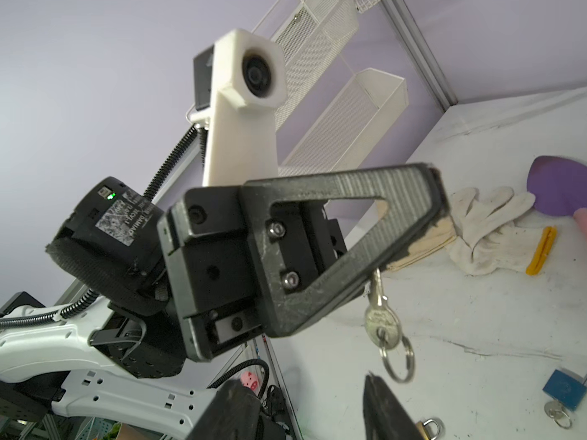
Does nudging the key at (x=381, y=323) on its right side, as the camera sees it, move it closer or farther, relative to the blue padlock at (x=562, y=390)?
farther
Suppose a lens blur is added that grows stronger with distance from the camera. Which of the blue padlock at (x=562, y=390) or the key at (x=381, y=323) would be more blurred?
the blue padlock
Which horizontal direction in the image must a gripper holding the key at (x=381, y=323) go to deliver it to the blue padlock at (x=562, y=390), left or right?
right
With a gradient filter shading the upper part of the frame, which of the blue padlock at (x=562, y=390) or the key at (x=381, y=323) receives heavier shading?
the key
